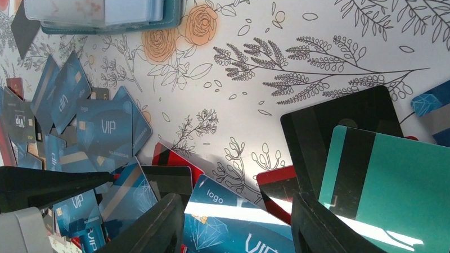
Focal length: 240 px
### How far ahead of the fingertips is the blue credit card at column 228, row 225, measured along the gripper's pointing direction?
Ignoring sideways offset, the blue credit card at column 228, row 225 is ahead of the fingertips along the gripper's axis by 0.035 meters.

### Which way should you move, and how far in each direction, so you point directly at the blue credit card at column 228, row 225?
The in-plane displacement between the gripper axis and the blue credit card at column 228, row 225 amounts to 0.007 meters to the left and 0.051 meters down.

